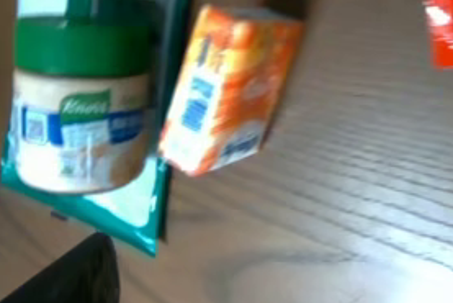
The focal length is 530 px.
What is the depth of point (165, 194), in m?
0.316
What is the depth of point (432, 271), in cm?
24.3
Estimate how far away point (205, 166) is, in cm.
24.0
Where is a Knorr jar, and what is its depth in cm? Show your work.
Location: (80, 58)
Endpoints: (79, 192), (82, 20)
Size in the image = √((82 − 79)² + (192 − 20)²) = 172 px
Physical size ≈ 8.4 cm
Depth = focal length × physical size / size in the image = 530 × 8.4 / 172 = 25.9 cm
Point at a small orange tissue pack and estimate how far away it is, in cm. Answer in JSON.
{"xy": [244, 41], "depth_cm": 22.0}
